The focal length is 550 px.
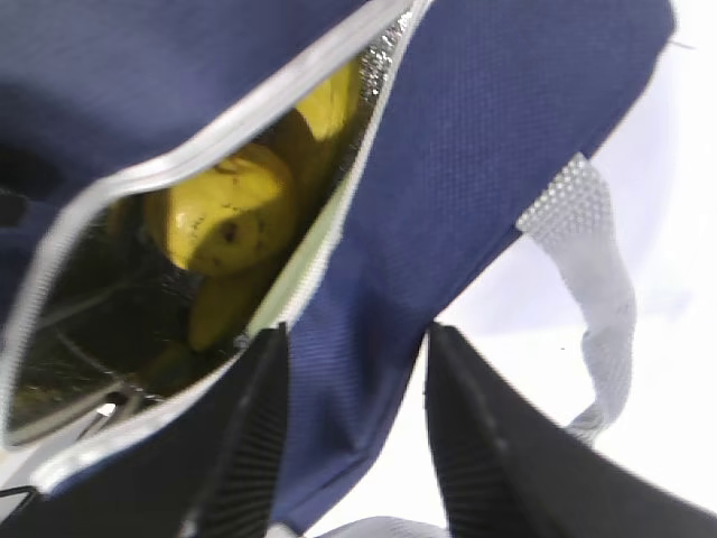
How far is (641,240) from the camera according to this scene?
0.320 m

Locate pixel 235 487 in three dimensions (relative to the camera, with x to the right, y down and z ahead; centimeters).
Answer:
(-1.7, 3.2, 7.5)

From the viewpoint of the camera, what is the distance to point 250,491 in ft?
0.277

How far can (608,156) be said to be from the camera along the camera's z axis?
12.64 inches

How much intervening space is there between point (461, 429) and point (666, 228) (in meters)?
0.280

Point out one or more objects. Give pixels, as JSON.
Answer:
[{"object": "pear", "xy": [225, 219]}, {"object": "banana", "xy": [326, 101]}]

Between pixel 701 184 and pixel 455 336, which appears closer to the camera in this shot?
pixel 455 336

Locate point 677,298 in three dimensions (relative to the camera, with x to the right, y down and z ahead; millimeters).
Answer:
(182, 29, 319)

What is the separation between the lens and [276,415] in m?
0.104

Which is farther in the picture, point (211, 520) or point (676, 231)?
point (676, 231)

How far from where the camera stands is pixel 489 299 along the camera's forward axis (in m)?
0.330

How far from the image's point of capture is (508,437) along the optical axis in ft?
0.251

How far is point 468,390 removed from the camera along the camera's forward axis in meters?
0.090

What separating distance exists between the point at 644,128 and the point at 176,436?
321 millimetres

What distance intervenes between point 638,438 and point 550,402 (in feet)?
0.174

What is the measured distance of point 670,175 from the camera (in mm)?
318

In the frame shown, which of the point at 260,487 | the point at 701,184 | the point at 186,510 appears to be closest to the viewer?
the point at 186,510
